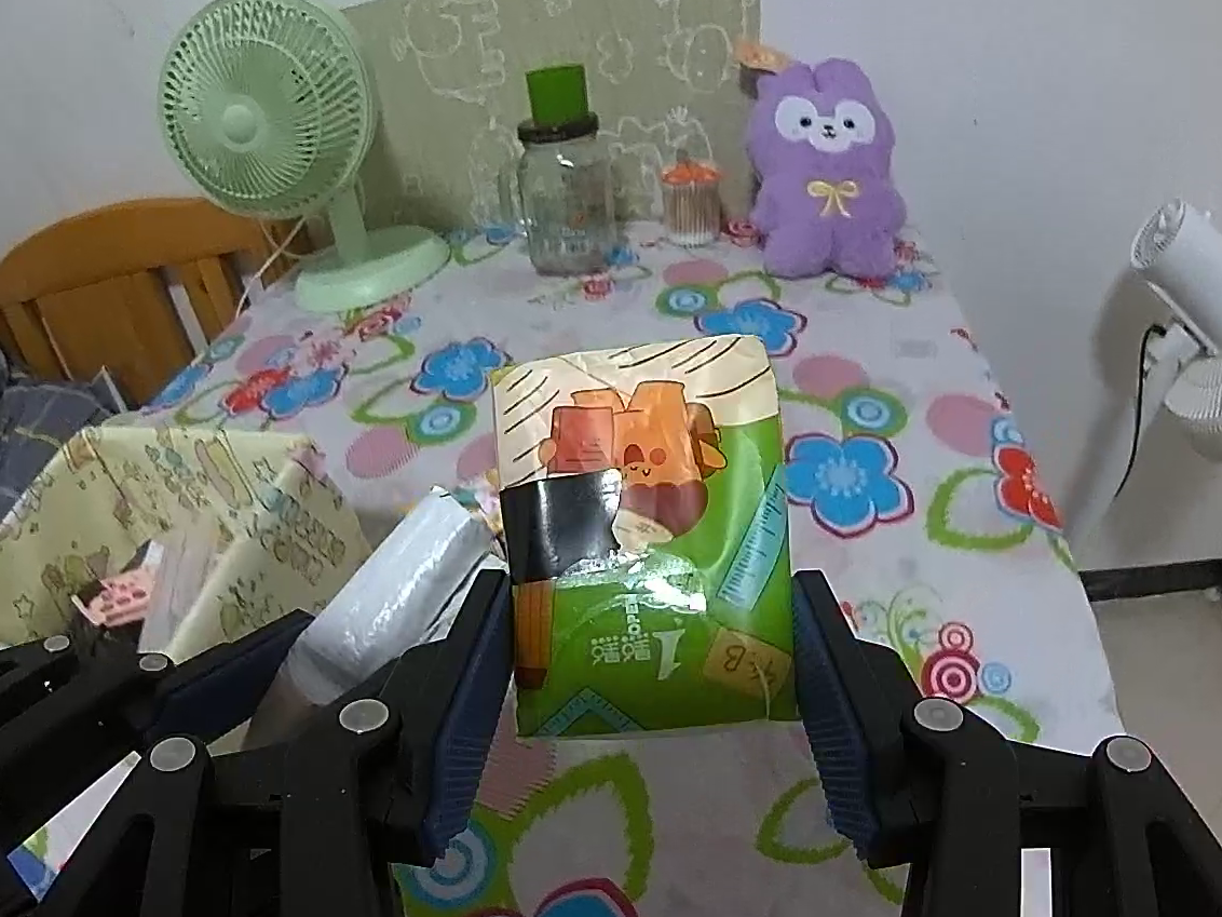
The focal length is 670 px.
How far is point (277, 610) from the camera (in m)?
0.23
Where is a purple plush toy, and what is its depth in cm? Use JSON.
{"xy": [830, 206], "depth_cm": 53.0}
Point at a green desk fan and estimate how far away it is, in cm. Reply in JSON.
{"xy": [267, 109], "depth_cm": 43.1}
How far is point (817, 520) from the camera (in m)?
0.34
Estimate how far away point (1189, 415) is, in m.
0.53
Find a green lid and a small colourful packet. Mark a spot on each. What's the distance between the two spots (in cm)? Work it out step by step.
Green lid: at (555, 90), depth ≈ 50.9 cm
Small colourful packet: at (639, 460), depth ≈ 11.6 cm
Difference in the image plane ≈ 29.4 cm
Depth difference = 50.9 - 11.6 = 39.3 cm
Distance = sqrt(difference in the image plane^2 + depth difference^2) = sqrt(29.4^2 + 39.3^2) = 49.1 cm
